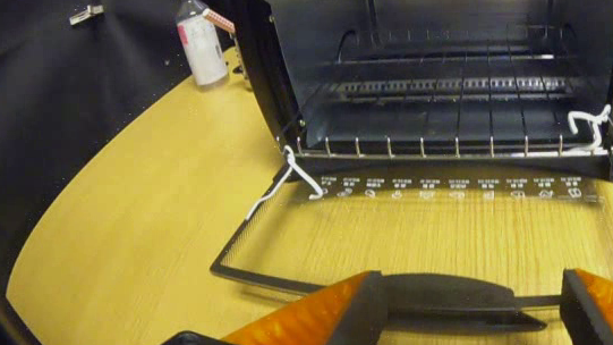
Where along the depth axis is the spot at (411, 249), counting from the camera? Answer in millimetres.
228 mm.
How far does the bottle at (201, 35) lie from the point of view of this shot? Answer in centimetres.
53.1 cm.
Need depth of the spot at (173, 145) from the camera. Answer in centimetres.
47.2 cm.
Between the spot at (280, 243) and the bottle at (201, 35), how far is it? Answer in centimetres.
41.5 cm.
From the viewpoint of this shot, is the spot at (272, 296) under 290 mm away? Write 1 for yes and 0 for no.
1
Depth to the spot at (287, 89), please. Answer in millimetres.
265 mm.
